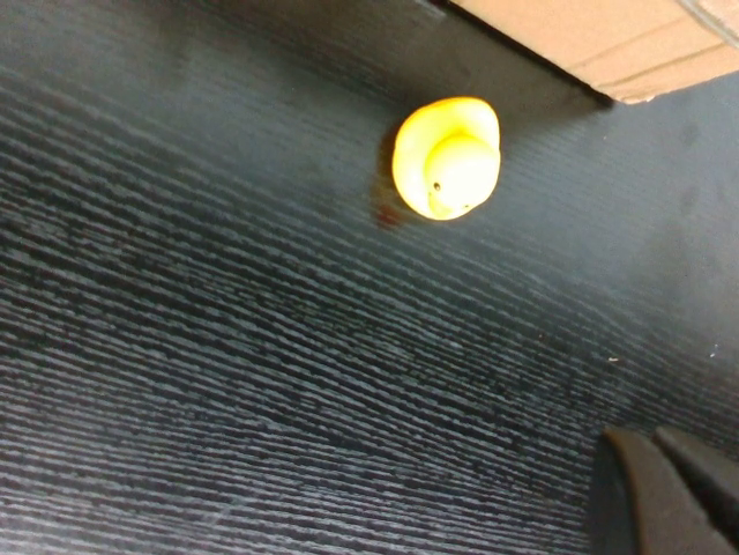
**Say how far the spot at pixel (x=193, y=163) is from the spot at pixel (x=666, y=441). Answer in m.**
0.208 metres

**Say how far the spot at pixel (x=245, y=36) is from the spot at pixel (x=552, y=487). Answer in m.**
0.246 metres

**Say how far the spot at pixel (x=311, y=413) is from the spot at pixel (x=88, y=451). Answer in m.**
0.086 metres

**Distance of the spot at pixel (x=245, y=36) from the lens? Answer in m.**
0.274 metres

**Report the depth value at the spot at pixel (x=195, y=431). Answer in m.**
0.273 metres

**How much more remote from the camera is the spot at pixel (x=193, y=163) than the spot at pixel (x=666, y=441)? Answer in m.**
0.160 metres

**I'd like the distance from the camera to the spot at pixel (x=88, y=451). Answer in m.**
0.258 metres

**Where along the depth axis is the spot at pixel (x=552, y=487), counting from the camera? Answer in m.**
0.340 metres

